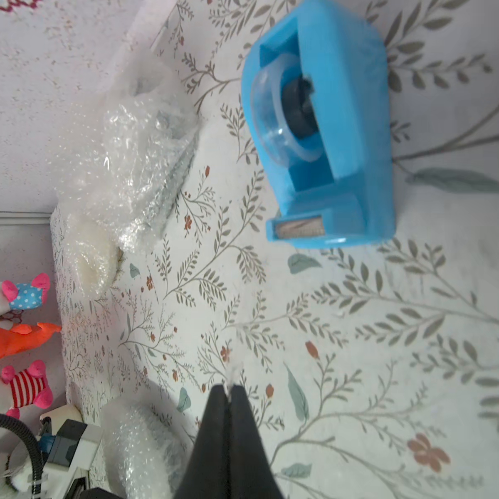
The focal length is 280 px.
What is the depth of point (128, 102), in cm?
19.9
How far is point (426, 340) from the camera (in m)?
0.123
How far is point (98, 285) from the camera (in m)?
0.402
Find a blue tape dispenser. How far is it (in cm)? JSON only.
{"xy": [324, 124], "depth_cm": 11.6}
